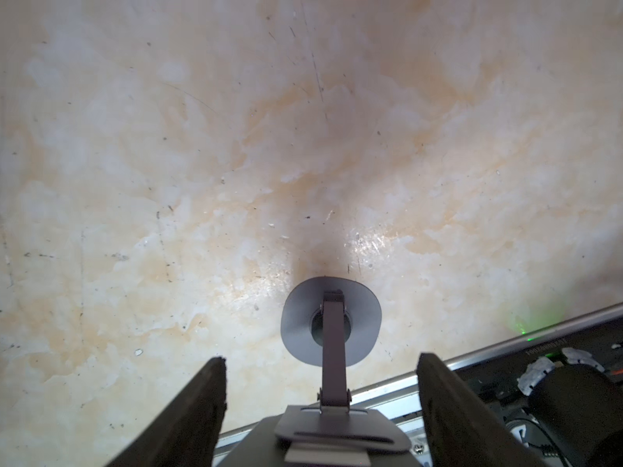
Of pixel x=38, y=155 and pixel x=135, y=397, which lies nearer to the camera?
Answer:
pixel x=38, y=155
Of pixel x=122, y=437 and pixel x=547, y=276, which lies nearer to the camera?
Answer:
pixel x=547, y=276
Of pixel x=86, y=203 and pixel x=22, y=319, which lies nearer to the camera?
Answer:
pixel x=86, y=203
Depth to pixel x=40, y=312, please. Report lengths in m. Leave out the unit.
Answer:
0.224
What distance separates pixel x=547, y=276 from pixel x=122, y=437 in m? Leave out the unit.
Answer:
0.406
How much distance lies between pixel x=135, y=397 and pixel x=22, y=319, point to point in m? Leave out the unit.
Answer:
0.108
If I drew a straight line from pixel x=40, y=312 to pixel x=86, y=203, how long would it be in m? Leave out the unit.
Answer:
0.104
